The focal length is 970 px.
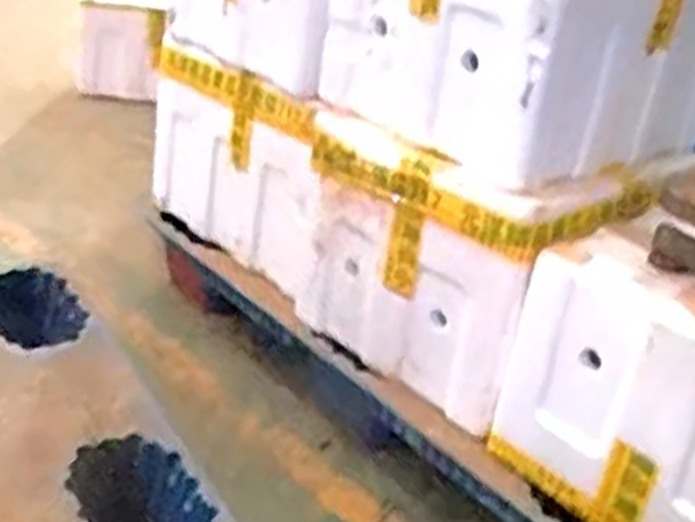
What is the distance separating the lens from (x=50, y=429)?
1.216m

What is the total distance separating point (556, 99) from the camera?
3.902ft

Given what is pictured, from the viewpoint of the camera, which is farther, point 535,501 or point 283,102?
point 283,102

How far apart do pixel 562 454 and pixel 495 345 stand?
16.2 cm

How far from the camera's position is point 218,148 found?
5.559 ft

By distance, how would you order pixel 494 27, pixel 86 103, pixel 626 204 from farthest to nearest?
1. pixel 86 103
2. pixel 626 204
3. pixel 494 27

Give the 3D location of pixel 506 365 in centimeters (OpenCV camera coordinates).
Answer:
(20.8, 13.5, 127.8)

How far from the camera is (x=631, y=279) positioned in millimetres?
1130

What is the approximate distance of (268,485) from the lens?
55.01 inches

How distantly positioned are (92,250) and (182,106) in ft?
1.200

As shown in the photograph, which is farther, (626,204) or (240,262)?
(240,262)

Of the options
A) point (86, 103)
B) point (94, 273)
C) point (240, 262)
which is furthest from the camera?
point (86, 103)

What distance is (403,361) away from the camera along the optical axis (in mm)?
1389

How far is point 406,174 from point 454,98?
0.420 ft

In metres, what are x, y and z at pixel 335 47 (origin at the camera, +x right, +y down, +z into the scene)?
(-0.018, -0.316, 1.418)

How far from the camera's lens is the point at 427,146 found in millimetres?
1300

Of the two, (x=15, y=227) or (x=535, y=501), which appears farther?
(x=15, y=227)

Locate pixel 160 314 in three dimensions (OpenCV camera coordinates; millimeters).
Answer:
(-352, 100, 1832)

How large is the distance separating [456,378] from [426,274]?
0.153 m

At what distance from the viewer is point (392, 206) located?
1329mm

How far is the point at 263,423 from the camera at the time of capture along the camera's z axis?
4.972 feet

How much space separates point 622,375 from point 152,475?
567mm

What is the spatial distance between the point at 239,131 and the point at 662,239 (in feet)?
2.468
